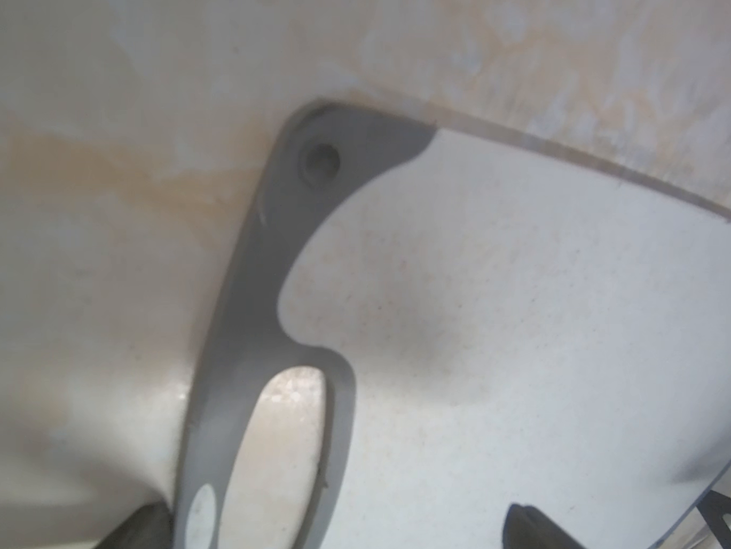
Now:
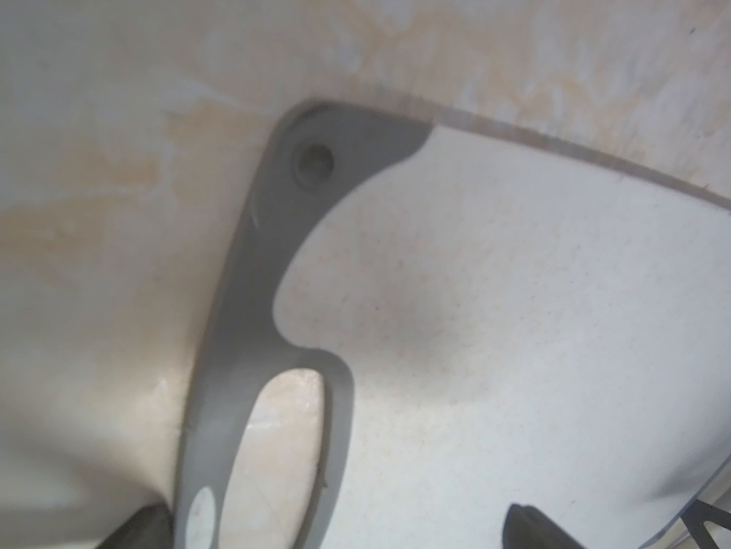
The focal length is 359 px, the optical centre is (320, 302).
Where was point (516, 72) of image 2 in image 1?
[598, 87]
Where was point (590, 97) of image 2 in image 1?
[655, 113]
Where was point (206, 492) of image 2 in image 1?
moved
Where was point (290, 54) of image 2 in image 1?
[425, 56]
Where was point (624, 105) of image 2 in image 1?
[681, 123]
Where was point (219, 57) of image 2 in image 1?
[369, 54]
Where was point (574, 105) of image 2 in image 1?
[642, 120]
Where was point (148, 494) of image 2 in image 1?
moved
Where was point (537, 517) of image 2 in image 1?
on the gripper
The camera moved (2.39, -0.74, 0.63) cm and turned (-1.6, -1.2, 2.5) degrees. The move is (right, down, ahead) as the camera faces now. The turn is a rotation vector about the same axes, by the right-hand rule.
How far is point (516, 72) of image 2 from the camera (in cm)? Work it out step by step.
In image 1: (598, 87)
Lens distortion: small, but non-square pixels can throw off triangulation
Depth ≈ 7.5 cm
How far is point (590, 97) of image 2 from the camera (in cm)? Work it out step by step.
In image 1: (655, 113)
Lens distortion: small, but non-square pixels can throw off triangulation
Depth ≈ 8.4 cm
